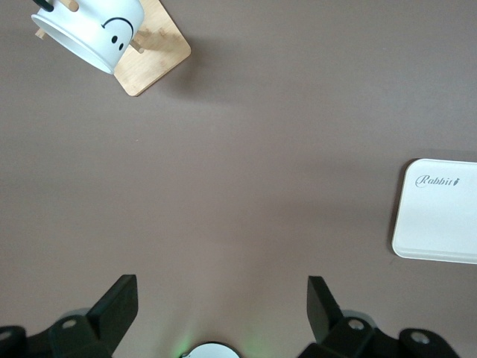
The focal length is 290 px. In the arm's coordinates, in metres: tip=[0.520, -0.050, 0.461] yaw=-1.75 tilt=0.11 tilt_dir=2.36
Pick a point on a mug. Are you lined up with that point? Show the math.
Mug: at (98, 31)
Spot straight below the gripper: (249, 173)
Error right in the image ≈ -0.153 m
Error up in the image ≈ 0.200 m
Image right, in the arm's axes = (cos(yaw), sin(yaw)) = (cos(-1.75), sin(-1.75)) = (-0.178, -0.984)
Image up, in the arm's axes = (-sin(yaw), cos(yaw)) = (0.984, -0.178)
Move = error right × image right + error up × image up = -0.153 × (-0.178, -0.984) + 0.200 × (0.984, -0.178) = (0.224, 0.115) m
New position = tip + move = (0.520, -0.050) + (0.224, 0.115) = (0.744, 0.065) m
Distance to move = √(0.224² + 0.115²) = 0.252 m
Lined up (within 0.02 m)? 0.252 ≥ 0.02, so no
